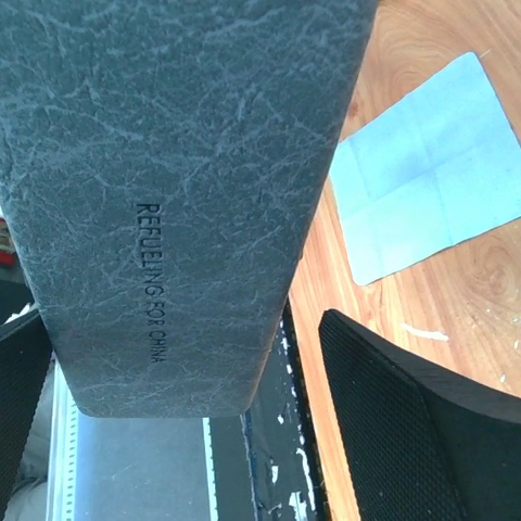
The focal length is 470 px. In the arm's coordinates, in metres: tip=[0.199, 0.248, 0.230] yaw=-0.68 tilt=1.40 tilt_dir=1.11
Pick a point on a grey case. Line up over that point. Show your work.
Grey case: at (155, 107)
Spot straight below the gripper: (490, 388)
Error right in the picture ≈ 0.069 m (measured parallel to the ground, though from here the point appears left of the landing spot)
Error up in the picture ≈ 0.006 m
Picture right, in the arm's axes = (cos(yaw), sin(yaw)) = (cos(-0.68), sin(-0.68)) = (0.778, -0.629)
Picture up, in the arm's axes = (-sin(yaw), cos(yaw)) = (0.629, 0.778)
Move = error right · picture right + error up · picture up = 0.069 · (0.778, -0.629) + 0.006 · (0.629, 0.778) = (0.057, -0.039) m
Target = tip + move = (0.199, 0.248) + (0.057, -0.039) = (0.256, 0.209) m
Length of the move = √(0.057² + (-0.039)²) = 0.069 m
Lined up before the move (within 0.02 m)? 0.069 ≥ 0.02, so no
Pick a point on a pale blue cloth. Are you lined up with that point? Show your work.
Pale blue cloth: at (430, 170)
Spot straight below the gripper: (490, 388)
Error right in the picture ≈ -0.003 m
Error up in the picture ≈ 0.153 m
Picture right, in the arm's axes = (cos(yaw), sin(yaw)) = (cos(-0.68), sin(-0.68)) = (0.778, -0.629)
Picture up, in the arm's axes = (-sin(yaw), cos(yaw)) = (0.629, 0.778)
Move = error right · picture right + error up · picture up = -0.003 · (0.778, -0.629) + 0.153 · (0.629, 0.778) = (0.094, 0.121) m
Target = tip + move = (0.199, 0.248) + (0.094, 0.121) = (0.293, 0.369) m
Length of the move = √(0.094² + 0.121²) = 0.153 m
Lined up (within 0.02 m)? 0.153 ≥ 0.02, so no
